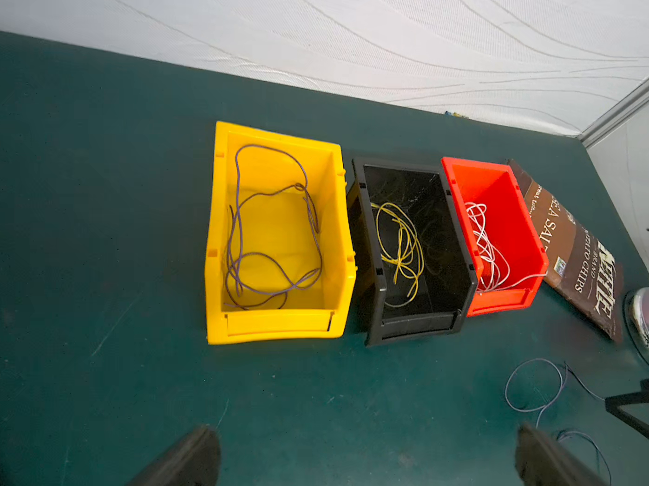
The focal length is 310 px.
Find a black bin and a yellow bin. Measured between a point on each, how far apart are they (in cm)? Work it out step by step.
Black bin: pixel (413, 186), depth ~ 38.8 cm
Yellow bin: pixel (277, 235), depth ~ 34.5 cm
Offset in the image plane ~ 16.8 cm
Depth offset = 38.8 - 34.5 = 4.3 cm
Total distance = sqrt(offset in the image plane**2 + depth offset**2) = sqrt(16.8**2 + 4.3**2) = 17.3 cm
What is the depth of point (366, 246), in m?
0.31
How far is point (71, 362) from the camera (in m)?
0.24
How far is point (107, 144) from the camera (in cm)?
31.5
